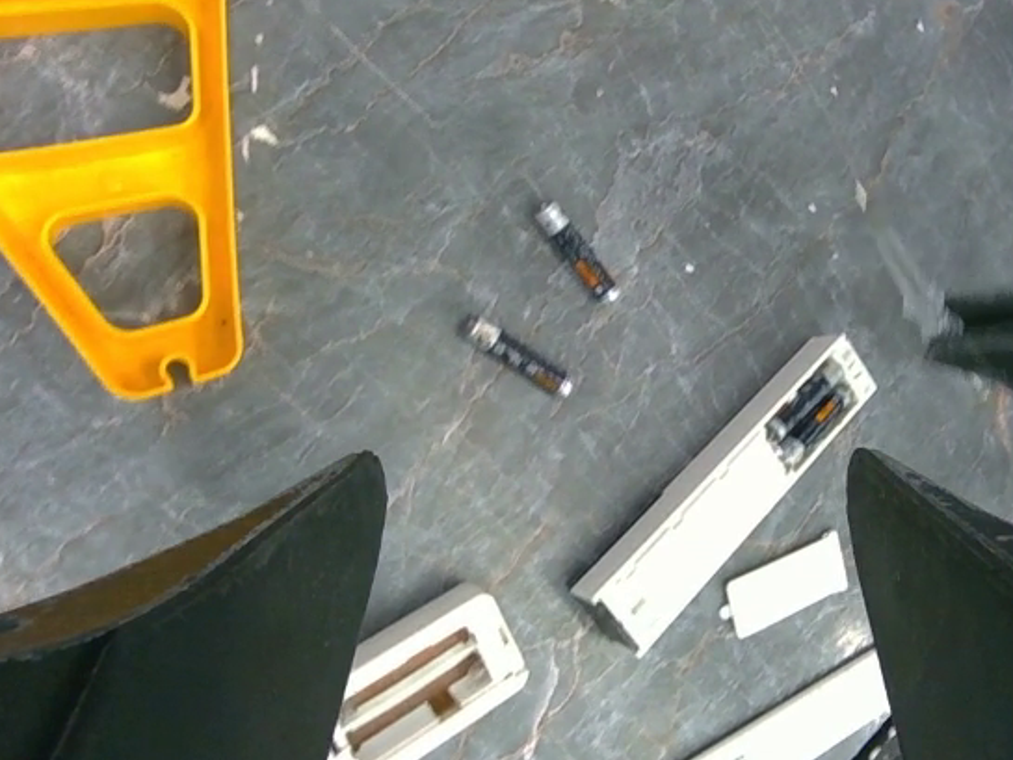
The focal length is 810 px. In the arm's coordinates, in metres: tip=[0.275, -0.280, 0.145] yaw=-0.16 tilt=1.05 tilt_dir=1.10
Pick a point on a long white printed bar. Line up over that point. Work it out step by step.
Long white printed bar: pixel (640, 588)
Going straight down, the gripper lands at: (424, 456)
Offset right in the picture: about 0.070 m
Offset up in the picture: about -0.046 m
Picture right, in the arm's axes = (cos(yaw), sin(yaw)) = (cos(-0.16), sin(-0.16)) = (0.987, -0.159)
Picture up, in the arm's axes = (-sin(yaw), cos(yaw)) = (0.159, 0.987)
Move = offset right * picture right + offset up * picture up = 0.070 * (0.987, -0.159) + (-0.046) * (0.159, 0.987) = (0.062, -0.057) m
Target = tip + move = (0.275, -0.280) + (0.062, -0.057) = (0.337, -0.337) m
Distance to move = sqrt(0.062^2 + (-0.057)^2) = 0.084 m
Lined up to begin with (within 0.02 m)? 0.084 >= 0.02, so no
